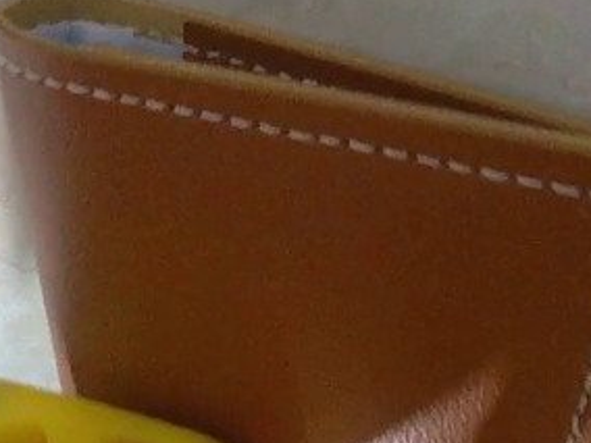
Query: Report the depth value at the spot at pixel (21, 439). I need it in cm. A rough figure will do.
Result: 11
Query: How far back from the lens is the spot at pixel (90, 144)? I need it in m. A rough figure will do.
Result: 0.09
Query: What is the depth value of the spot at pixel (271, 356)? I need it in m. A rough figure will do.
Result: 0.09
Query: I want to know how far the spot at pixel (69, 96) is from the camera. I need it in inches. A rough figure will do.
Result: 3
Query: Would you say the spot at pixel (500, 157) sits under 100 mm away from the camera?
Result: Yes
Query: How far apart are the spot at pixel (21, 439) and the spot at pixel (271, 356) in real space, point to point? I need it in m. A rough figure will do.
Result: 0.04
